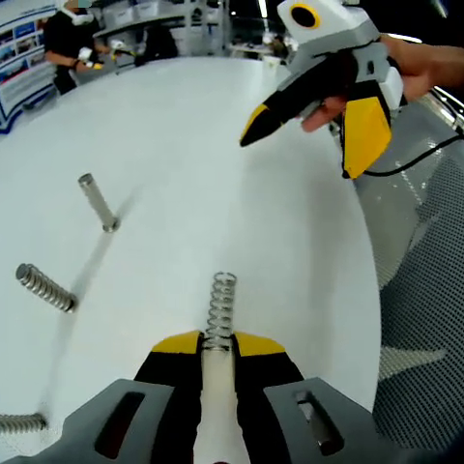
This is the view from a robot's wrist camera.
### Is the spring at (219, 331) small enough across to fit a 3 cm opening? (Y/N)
Y.

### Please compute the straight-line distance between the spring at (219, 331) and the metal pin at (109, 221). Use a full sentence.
A string stretched from the spring at (219, 331) to the metal pin at (109, 221) would measure 12.2 cm.

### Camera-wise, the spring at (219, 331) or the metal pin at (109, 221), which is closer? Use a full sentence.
Looking at the spring at (219, 331) and the metal pin at (109, 221), what sits nearer the lens is the spring.

